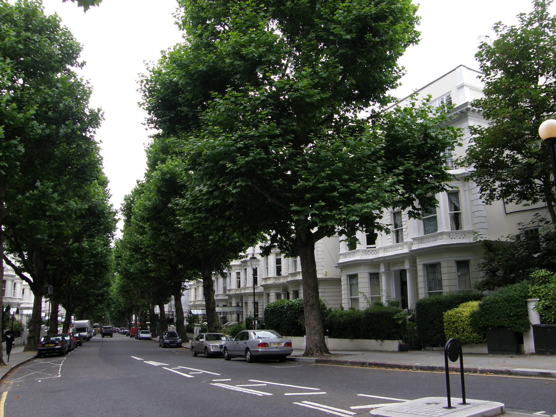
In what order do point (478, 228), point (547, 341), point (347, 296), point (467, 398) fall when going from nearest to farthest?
point (467, 398) < point (547, 341) < point (478, 228) < point (347, 296)

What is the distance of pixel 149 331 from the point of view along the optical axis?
66375mm

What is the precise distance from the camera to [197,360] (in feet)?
71.7

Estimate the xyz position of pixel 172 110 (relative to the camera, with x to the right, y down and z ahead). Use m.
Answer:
(-4.89, -4.52, 20.23)

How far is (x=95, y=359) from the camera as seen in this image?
24875 mm

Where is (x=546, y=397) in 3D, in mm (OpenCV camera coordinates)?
(4872, 3438, 7957)

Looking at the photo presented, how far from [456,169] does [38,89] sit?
22.1 metres

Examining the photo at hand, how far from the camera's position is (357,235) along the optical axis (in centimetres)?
3180

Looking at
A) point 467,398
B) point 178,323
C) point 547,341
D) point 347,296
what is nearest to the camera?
point 467,398

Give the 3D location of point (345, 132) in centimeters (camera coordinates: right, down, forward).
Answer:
(260, -293, 1681)

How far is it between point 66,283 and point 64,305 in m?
9.98

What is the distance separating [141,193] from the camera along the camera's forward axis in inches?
1468

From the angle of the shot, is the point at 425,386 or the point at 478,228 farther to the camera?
the point at 478,228

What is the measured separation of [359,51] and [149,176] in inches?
835

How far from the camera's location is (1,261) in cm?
2180

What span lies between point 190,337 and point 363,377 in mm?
42337

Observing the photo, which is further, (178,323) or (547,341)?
(178,323)

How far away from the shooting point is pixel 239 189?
1498cm

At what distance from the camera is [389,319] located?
70.0ft

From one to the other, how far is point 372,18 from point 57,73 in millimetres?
15028

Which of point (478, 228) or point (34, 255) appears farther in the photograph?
point (34, 255)

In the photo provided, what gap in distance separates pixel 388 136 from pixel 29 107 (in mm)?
14970

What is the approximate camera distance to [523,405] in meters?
7.39
